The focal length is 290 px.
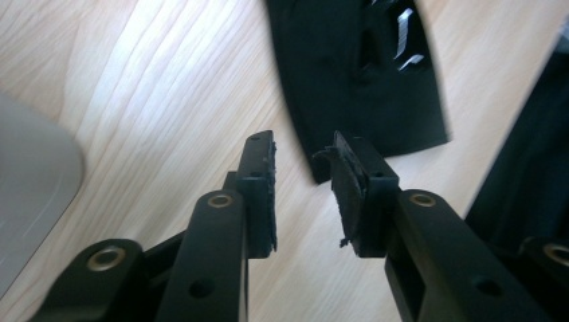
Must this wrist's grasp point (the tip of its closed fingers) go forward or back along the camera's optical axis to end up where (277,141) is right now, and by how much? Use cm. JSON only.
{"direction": "forward", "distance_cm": 6.8}

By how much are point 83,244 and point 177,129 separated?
8.0 centimetres

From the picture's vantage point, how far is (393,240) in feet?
0.264

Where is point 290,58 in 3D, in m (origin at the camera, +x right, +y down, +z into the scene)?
(0.003, -0.061, 0.173)

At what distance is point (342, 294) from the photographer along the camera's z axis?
0.565ft

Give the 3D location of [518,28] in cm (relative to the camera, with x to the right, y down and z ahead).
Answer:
(16.5, -9.4, 20.4)

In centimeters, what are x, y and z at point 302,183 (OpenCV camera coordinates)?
(1.1, 1.3, 17.5)

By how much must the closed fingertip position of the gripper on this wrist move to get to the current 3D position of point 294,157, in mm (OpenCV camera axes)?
(1, 3, 68)

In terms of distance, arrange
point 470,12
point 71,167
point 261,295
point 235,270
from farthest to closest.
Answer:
point 470,12, point 261,295, point 71,167, point 235,270

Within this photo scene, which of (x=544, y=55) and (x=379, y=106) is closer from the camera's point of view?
(x=379, y=106)

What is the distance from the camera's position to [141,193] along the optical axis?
163mm

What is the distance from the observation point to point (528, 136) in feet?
0.661

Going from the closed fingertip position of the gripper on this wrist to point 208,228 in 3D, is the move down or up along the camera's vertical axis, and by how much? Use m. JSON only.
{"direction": "down", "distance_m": 0.020}

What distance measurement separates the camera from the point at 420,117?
0.178 metres

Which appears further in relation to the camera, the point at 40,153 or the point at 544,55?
the point at 544,55

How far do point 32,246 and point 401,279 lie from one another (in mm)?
174

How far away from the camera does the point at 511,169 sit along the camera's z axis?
0.659ft

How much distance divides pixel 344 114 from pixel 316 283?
100mm

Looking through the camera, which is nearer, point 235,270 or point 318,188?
point 235,270

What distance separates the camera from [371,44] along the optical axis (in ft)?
0.567

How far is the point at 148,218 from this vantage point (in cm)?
16.2

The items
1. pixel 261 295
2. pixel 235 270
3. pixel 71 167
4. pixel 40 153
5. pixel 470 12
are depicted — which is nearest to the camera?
pixel 235 270

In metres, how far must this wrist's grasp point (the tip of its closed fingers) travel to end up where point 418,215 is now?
0.050

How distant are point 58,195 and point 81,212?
21 mm

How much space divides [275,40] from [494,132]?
0.516ft

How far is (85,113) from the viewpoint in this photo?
0.163 m

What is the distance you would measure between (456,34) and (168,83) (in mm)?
193
